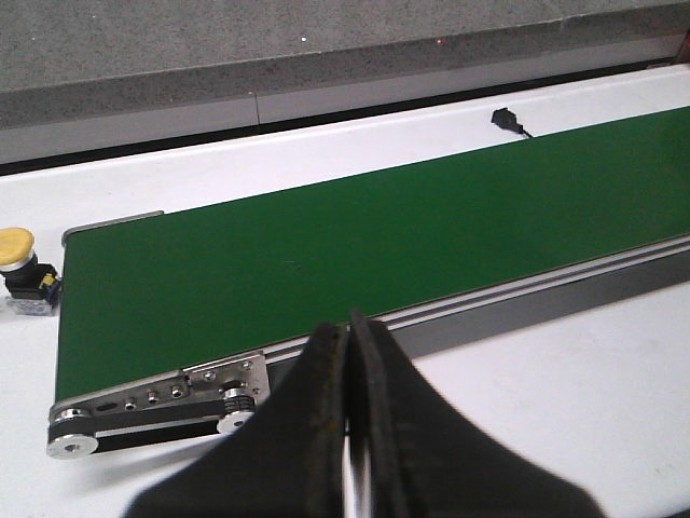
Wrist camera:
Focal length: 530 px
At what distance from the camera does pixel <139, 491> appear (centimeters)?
31.8 cm.
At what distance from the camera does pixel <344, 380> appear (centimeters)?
10.2 cm.
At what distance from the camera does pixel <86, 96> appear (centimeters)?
54.1 cm.
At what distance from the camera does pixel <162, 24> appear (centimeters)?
61.5 cm.
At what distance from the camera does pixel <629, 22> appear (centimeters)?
65.7 cm.
